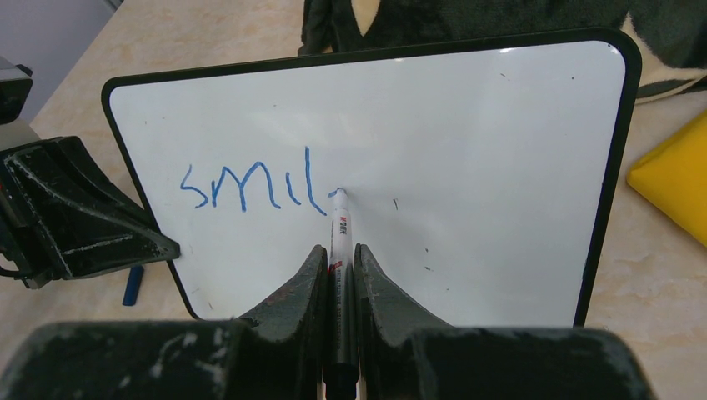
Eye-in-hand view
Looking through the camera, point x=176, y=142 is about 23.2 centimetres away.
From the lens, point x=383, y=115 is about 18.7 centimetres away.
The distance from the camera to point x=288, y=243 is 24.9 centimetres.
